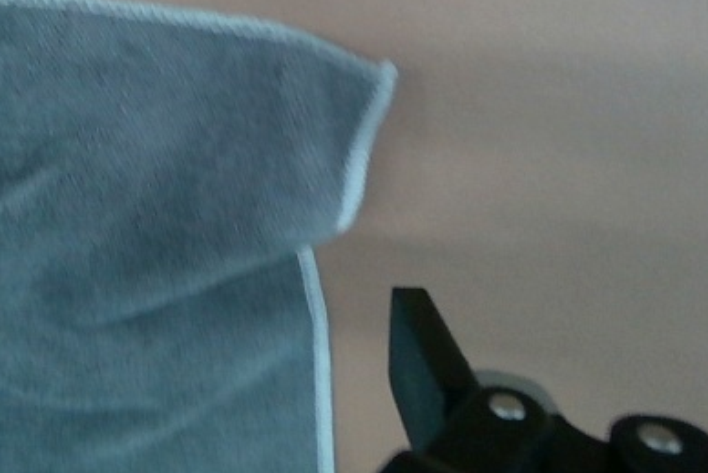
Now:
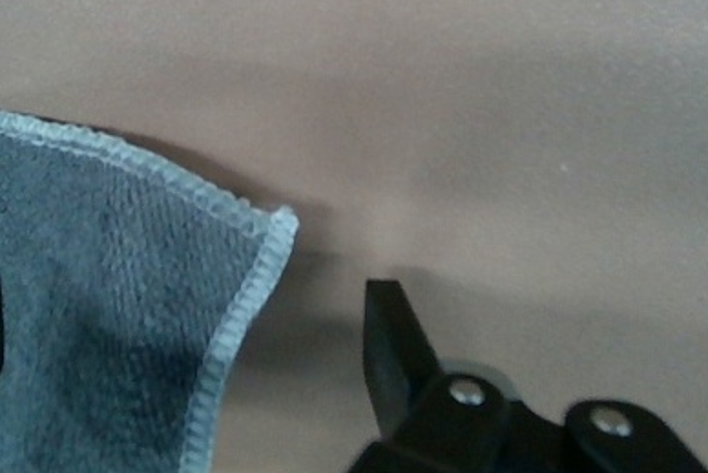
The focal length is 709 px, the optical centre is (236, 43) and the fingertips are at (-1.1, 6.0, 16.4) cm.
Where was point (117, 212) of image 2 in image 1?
[278, 73]
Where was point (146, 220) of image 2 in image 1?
[300, 77]
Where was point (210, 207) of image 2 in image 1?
[343, 64]
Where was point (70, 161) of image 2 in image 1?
[241, 39]
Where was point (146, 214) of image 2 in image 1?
[300, 73]
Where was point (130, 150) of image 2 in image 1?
[286, 30]
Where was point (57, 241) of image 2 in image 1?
[230, 95]
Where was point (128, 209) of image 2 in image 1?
[286, 70]
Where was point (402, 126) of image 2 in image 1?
[456, 20]
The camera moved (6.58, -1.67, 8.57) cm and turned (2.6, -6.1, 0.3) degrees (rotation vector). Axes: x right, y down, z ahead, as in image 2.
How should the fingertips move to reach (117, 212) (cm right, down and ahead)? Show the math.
In image 1: (278, 73)
Lens distortion: small
With the camera's turn undone = (278, 73) rotated by (-2.6, 6.1, -0.3) degrees = (355, 105)
Parallax in x = 355 - 117 = 238 px
Pixels from centre = 355 - 236 = 119 px
Depth = (focal length * move right - pixels from centre * move ahead) / parallax = (709 * 6.58 - 119 * 8.57) / 238 = (4665.22 - 1019.83) / 238 = 3645.39 / 238 = 15.3 cm
Right of the camera = (x - centre x) * depth / focal length = (117 - 236) * 15.3 / 709 = -2.6 cm
Down from the camera = (y - centre y) * depth / focal length = (212 - 43) * 15.3 / 709 = 3.6 cm
Offset = (right, down, depth) - fingertips = (-2.6, 3.6, 15.3) - (-1.1, 6.0, 16.4) = (-1.5, -2.4, -1.1) cm
If I closed now, would that point be between the fingertips? no
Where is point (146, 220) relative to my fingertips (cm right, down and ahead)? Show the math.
In image 1: (300, 77)
Lens distortion: small
With the camera's turn undone = (300, 77) rotated by (-2.6, 6.1, -0.3) degrees = (378, 110)
Parallax in x = 378 - 146 = 232 px
Pixels from centre = 378 - 236 = 142 px
Depth = (focal length * move right - pixels from centre * move ahead) / parallax = (709 * 6.58 - 142 * 8.57) / 232 = (4665.22 - 1216.94) / 232 = 3448.28 / 232 = 14.9 cm
Right of the camera = (x - centre x) * depth / focal length = (146 - 236) * 14.9 / 709 = -1.9 cm
Down from the camera = (y - centre y) * depth / focal length = (220 - 43) * 14.9 / 709 = 3.7 cm
Offset = (right, down, depth) - fingertips = (-1.9, 3.7, 14.9) - (-1.1, 6.0, 16.4) = (-0.8, -2.3, -1.5) cm
If I closed now, would that point be between the fingertips? no
